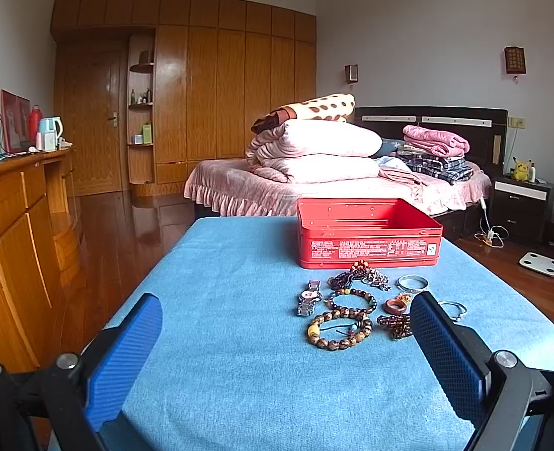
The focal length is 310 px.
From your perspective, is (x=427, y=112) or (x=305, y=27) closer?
(x=427, y=112)

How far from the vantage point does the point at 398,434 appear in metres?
0.190

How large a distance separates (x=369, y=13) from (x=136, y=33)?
9.490ft

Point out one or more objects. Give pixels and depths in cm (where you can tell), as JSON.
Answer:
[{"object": "darker bead bracelet", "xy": [352, 300]}, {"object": "open red tin", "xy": [369, 234], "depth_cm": 47.3}, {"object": "big wooden bead bracelet", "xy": [338, 333]}, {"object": "wristwatch", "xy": [308, 298], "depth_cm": 39.4}, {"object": "desk", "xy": [265, 417], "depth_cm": 21.9}, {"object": "amber bead string", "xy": [395, 325]}]

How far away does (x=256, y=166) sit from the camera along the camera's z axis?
1743 millimetres

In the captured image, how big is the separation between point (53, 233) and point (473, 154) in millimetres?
3188

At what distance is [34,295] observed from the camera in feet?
2.671

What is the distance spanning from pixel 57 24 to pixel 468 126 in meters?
4.489

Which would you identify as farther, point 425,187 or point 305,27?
point 305,27

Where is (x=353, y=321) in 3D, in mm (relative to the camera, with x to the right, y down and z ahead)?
(92, 116, 353)

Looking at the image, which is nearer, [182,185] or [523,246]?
[523,246]

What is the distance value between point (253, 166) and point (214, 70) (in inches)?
91.58

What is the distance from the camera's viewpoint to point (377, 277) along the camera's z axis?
0.444 m

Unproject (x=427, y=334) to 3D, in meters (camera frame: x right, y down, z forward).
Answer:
(0.051, 0.038, 0.092)

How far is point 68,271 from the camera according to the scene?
1.378m

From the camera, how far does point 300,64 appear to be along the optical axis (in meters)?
3.927

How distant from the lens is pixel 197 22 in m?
3.089

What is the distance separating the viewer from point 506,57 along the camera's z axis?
5.934ft
